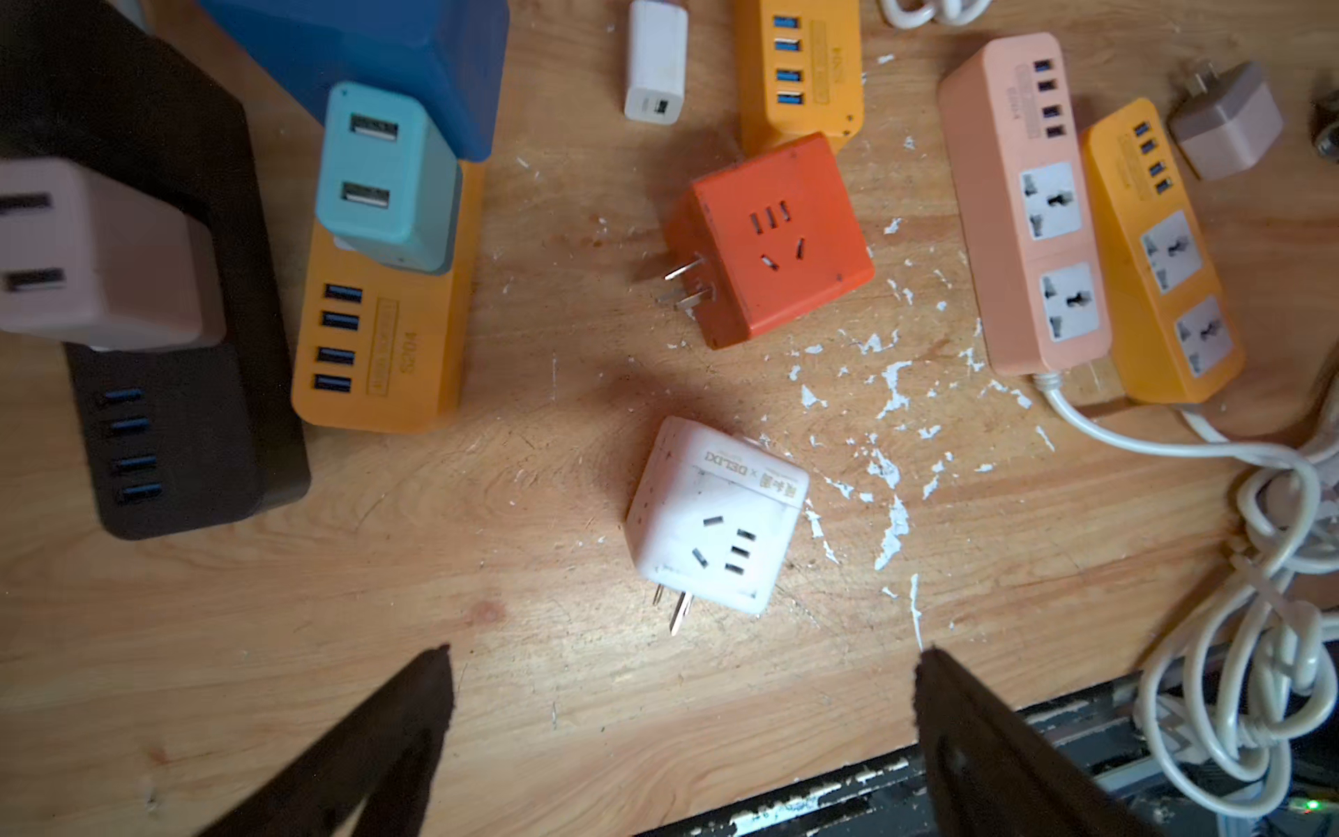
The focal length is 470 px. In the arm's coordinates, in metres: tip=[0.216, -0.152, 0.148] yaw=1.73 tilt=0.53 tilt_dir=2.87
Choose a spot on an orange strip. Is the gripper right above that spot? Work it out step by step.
Orange strip: at (384, 347)
Going straight down, the gripper lands at: (610, 519)
Gap right in the image ≈ -0.088 m
Gap up in the image ≈ 0.072 m
Image right, in the arm's axes = (cos(yaw), sin(yaw)) = (cos(1.73), sin(1.73)) = (-0.159, 0.987)
Image up, in the arm's axes = (-sin(yaw), cos(yaw)) = (-0.987, -0.159)
Move = gap right × image right + gap up × image up = -0.088 × (-0.159, 0.987) + 0.072 × (-0.987, -0.159) = (-0.057, -0.098) m
Target = tip + move = (0.216, -0.152) + (-0.057, -0.098) = (0.159, -0.250) m
Distance to move = √((-0.057)² + (-0.098)²) = 0.113 m
Lined up (within 0.02 m)? 0.113 ≥ 0.02, so no
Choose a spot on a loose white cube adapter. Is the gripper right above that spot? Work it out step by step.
Loose white cube adapter: at (718, 515)
Going straight down, the gripper lands at: (610, 519)
Gap right in the image ≈ 0.035 m
Gap up in the image ≈ 0.012 m
Image right, in the arm's axes = (cos(yaw), sin(yaw)) = (cos(1.73), sin(1.73)) = (-0.159, 0.987)
Image up, in the arm's axes = (-sin(yaw), cos(yaw)) = (-0.987, -0.159)
Move = gap right × image right + gap up × image up = 0.035 × (-0.159, 0.987) + 0.012 × (-0.987, -0.159) = (-0.017, 0.033) m
Target = tip + move = (0.216, -0.152) + (-0.017, 0.033) = (0.199, -0.119) m
Distance to move = √((-0.017)² + 0.033²) = 0.037 m
Lined up (within 0.02 m)? 0.037 ≥ 0.02, so no
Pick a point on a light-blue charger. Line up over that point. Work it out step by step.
Light-blue charger: at (387, 177)
Going straight down, the gripper lands at: (610, 519)
Gap right in the image ≈ -0.070 m
Gap up in the image ≈ 0.113 m
Image right, in the arm's axes = (cos(yaw), sin(yaw)) = (cos(1.73), sin(1.73)) = (-0.159, 0.987)
Image up, in the arm's axes = (-sin(yaw), cos(yaw)) = (-0.987, -0.159)
Move = gap right × image right + gap up × image up = -0.070 × (-0.159, 0.987) + 0.113 × (-0.987, -0.159) = (-0.100, -0.087) m
Target = tip + move = (0.216, -0.152) + (-0.100, -0.087) = (0.116, -0.239) m
Distance to move = √((-0.100)² + (-0.087)²) = 0.133 m
Lined up already (within 0.02 m)? 0.133 ≥ 0.02, so no
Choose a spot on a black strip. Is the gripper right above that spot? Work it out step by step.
Black strip: at (182, 450)
Going straight down, the gripper lands at: (610, 519)
Gap right in the image ≈ -0.152 m
Gap up in the image ≈ 0.038 m
Image right, in the arm's axes = (cos(yaw), sin(yaw)) = (cos(1.73), sin(1.73)) = (-0.159, 0.987)
Image up, in the arm's axes = (-sin(yaw), cos(yaw)) = (-0.987, -0.159)
Move = gap right × image right + gap up × image up = -0.152 × (-0.159, 0.987) + 0.038 × (-0.987, -0.159) = (-0.013, -0.156) m
Target = tip + move = (0.216, -0.152) + (-0.013, -0.156) = (0.203, -0.308) m
Distance to move = √((-0.013)² + (-0.156)²) = 0.157 m
Lined up (within 0.02 m)? 0.157 ≥ 0.02, so no
